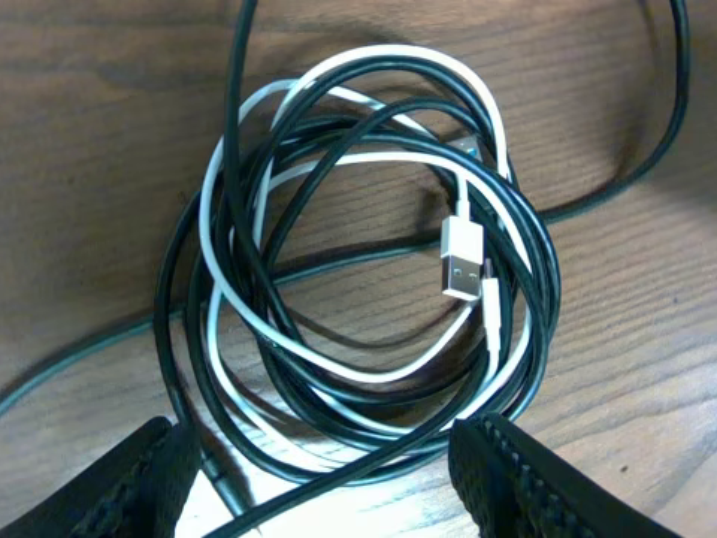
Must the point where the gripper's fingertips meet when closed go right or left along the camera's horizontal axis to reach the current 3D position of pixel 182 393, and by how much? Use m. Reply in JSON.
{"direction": "left", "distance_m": 0.050}

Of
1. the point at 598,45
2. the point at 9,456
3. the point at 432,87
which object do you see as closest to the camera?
the point at 9,456

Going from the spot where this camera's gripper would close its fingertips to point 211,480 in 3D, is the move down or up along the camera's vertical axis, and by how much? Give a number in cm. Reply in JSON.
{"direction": "down", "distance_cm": 3.6}

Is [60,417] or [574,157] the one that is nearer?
[60,417]

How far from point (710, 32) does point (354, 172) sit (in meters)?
0.181

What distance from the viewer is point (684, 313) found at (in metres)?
0.218

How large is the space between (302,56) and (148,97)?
0.055 m

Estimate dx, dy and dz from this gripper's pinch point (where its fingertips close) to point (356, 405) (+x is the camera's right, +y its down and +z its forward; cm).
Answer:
(0.7, 1.3, 7.2)

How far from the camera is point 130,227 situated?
15.3cm

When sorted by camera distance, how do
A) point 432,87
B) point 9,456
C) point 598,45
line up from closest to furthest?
point 9,456 < point 432,87 < point 598,45

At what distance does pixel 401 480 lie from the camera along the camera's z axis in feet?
0.582

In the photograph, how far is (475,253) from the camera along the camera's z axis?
0.163 m

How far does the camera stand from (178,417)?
153mm

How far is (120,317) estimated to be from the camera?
0.495ft

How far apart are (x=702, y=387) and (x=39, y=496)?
0.260 m

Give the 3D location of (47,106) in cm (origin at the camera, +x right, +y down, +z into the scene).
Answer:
(-9.9, -5.1, 14.6)

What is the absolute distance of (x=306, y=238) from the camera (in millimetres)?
170

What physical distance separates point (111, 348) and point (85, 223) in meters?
0.041

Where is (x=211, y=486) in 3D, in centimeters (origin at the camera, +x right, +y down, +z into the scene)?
(-4.9, 7.2, 15.7)

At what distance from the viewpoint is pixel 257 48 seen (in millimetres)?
167

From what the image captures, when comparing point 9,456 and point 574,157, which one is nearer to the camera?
point 9,456

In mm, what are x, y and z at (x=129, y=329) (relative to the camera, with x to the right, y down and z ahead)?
(-74, 19, 150)

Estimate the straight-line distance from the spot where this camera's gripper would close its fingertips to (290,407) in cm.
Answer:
6.5

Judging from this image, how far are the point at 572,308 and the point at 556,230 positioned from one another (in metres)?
0.032

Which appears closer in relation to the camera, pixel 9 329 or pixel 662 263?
pixel 9 329

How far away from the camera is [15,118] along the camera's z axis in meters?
0.143

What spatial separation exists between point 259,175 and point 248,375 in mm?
67
